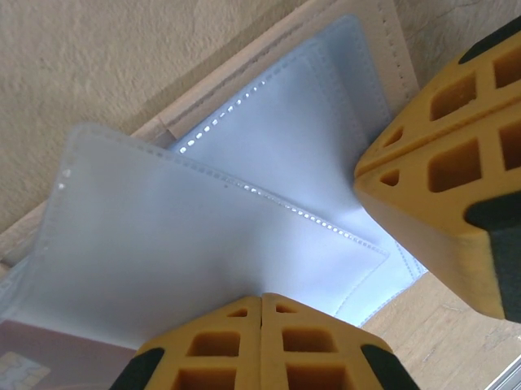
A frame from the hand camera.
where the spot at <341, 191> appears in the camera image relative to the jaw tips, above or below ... above
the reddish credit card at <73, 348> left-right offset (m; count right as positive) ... -0.044
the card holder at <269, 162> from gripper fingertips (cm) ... 4.5
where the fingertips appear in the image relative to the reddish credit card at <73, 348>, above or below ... above
